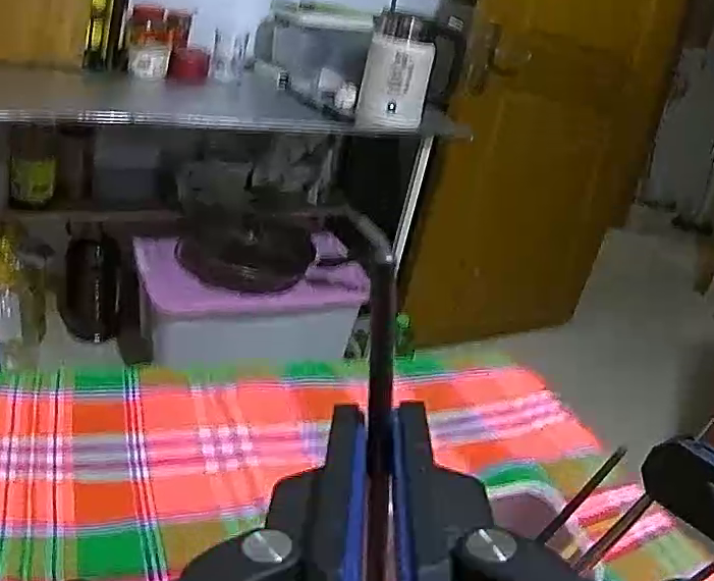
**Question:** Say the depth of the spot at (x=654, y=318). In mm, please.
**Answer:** It's about 2425 millimetres away.

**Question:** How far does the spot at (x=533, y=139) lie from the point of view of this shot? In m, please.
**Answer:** Around 1.620 metres.

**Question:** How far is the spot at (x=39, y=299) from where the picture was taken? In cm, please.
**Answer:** It's roughly 144.7 centimetres from the lens.

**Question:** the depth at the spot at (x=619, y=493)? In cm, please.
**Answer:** 47.6 centimetres.

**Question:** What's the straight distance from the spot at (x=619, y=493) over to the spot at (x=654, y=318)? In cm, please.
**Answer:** Close to 220.3 centimetres.

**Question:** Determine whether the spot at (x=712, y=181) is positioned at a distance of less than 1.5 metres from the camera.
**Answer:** no

